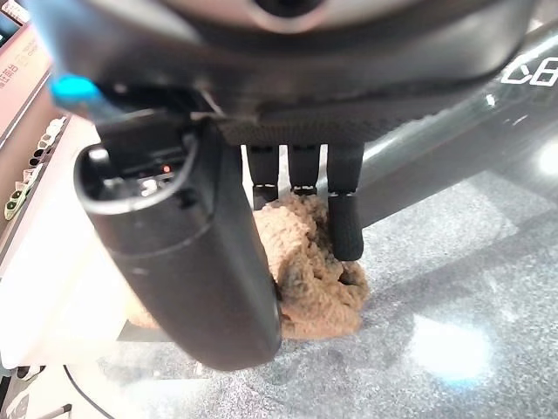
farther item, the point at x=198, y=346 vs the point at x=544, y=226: The point at x=544, y=226.
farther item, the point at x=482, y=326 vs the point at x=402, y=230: The point at x=402, y=230.
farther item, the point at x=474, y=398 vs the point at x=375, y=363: The point at x=375, y=363.
